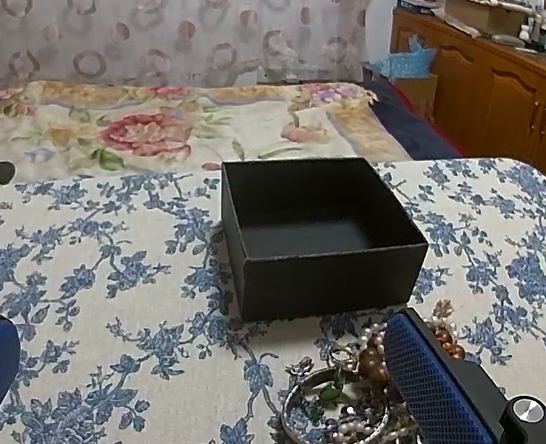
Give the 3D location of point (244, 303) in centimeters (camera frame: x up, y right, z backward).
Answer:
(-5.3, -1.8, -29.3)

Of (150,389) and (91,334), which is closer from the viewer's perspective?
(150,389)

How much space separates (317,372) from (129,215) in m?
0.227

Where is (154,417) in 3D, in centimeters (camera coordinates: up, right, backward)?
(-11.3, -6.4, -23.8)

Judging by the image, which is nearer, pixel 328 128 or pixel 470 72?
pixel 328 128

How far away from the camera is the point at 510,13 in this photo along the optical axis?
5.262 ft

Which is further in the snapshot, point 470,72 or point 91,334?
point 470,72

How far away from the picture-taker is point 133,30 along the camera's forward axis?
1958mm

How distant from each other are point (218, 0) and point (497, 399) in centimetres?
222.2

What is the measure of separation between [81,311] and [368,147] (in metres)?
1.040

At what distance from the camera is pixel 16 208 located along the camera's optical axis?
1.275ft

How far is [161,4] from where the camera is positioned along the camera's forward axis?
1929mm

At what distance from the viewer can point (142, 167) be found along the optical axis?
3.372 feet

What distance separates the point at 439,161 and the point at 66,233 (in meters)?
0.422

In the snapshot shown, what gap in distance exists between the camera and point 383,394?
243 mm

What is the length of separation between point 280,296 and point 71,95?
1.308m

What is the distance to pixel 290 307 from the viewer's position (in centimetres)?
30.4

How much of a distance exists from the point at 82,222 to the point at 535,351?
0.393 meters

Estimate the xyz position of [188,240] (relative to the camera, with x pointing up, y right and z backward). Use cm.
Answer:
(-1.6, -7.1, -37.7)

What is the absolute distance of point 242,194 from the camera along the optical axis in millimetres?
385

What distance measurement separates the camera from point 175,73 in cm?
213.5

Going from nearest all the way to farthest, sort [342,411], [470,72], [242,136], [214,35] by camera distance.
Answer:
[342,411] < [242,136] < [470,72] < [214,35]

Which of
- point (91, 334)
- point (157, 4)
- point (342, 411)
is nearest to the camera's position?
point (342, 411)
